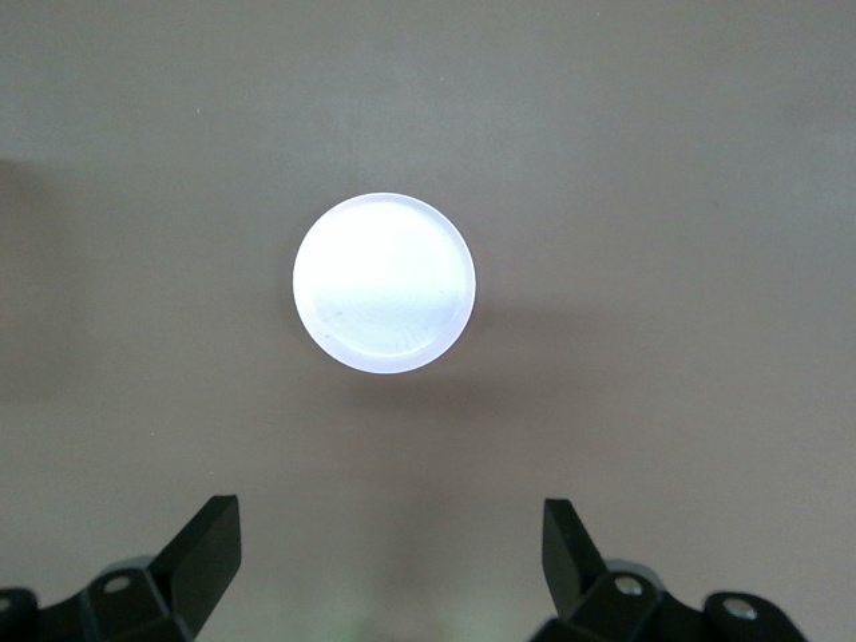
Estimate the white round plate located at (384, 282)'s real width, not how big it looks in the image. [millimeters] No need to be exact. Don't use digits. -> one hundred eighty-three millimetres
